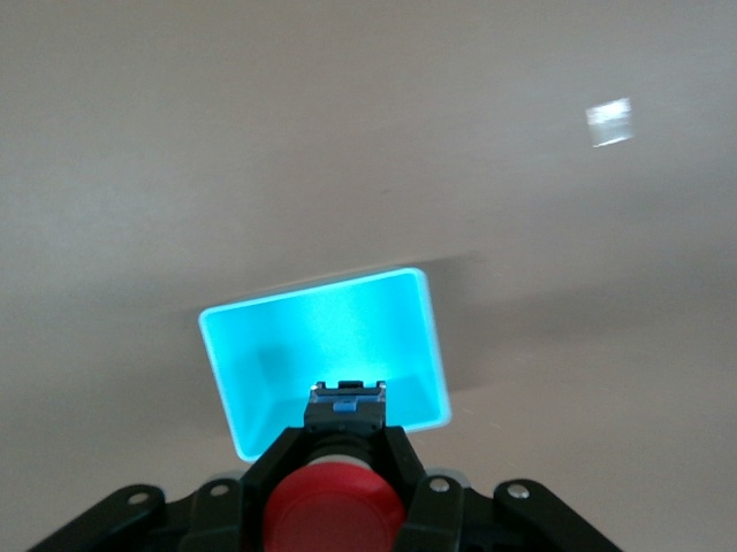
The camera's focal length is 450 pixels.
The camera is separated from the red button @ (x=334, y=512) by 111 millimeters.
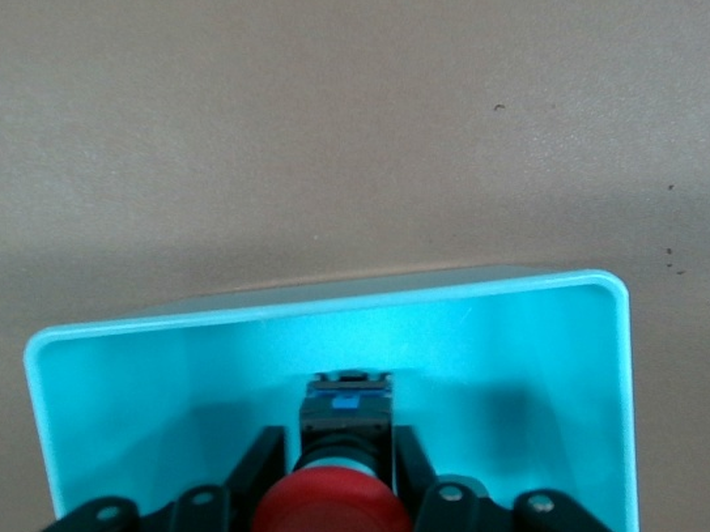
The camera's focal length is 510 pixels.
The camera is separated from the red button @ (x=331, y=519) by 114 millimeters.
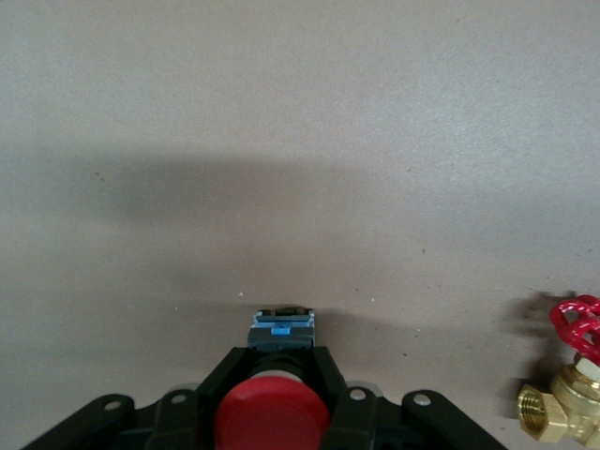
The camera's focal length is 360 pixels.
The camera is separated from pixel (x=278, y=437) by 117 millimeters.
